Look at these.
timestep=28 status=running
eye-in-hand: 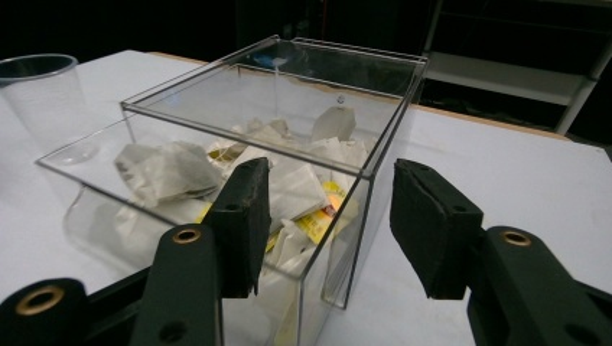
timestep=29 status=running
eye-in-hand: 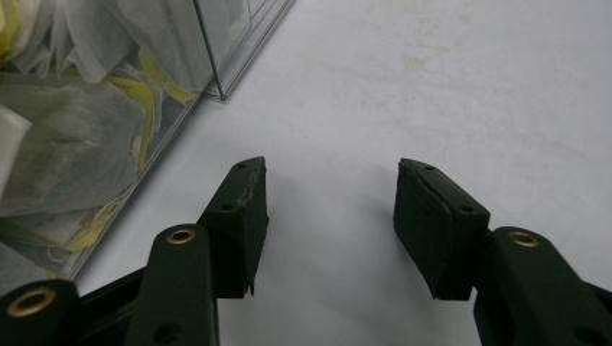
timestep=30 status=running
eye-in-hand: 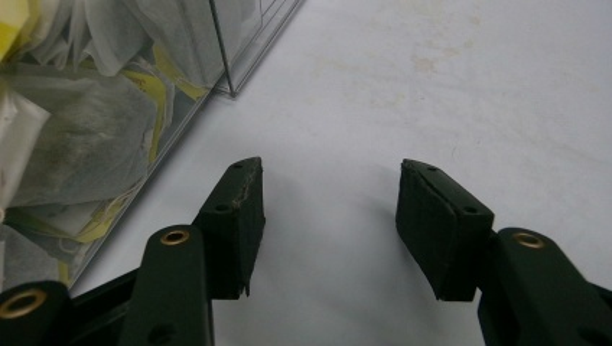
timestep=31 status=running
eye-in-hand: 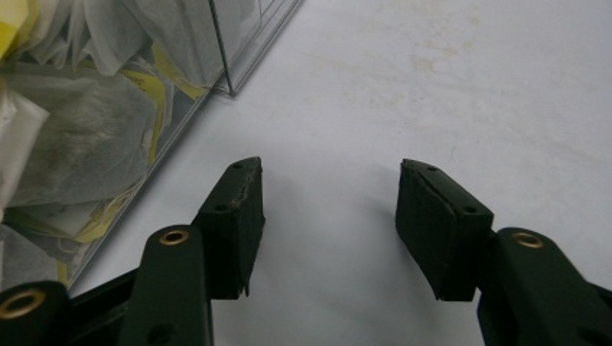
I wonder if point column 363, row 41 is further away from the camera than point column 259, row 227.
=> Yes.
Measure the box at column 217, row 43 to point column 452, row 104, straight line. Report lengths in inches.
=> About 4 in.
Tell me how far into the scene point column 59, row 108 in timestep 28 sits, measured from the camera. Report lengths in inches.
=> About 11 in.
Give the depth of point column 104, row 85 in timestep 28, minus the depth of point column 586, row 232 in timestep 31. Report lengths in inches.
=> 15 in.
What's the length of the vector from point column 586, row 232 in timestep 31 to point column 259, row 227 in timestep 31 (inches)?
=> About 5 in.
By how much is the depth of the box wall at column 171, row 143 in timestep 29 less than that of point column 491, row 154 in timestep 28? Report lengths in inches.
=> 9 in.
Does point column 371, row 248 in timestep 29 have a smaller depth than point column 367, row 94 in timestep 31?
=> Yes.
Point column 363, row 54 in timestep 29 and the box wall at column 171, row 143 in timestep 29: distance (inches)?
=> About 4 in.
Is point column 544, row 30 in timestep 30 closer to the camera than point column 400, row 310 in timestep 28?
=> Yes.
